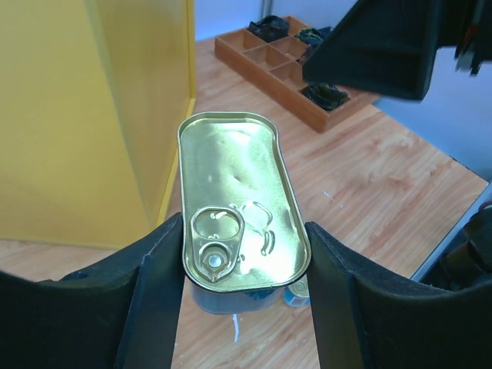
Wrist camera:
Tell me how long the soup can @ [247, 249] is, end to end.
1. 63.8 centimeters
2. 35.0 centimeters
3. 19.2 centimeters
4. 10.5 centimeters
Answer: 4. 10.5 centimeters
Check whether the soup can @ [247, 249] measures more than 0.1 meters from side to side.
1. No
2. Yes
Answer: 1. No
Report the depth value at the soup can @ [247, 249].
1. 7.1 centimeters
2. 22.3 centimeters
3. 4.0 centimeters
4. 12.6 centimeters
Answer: 4. 12.6 centimeters
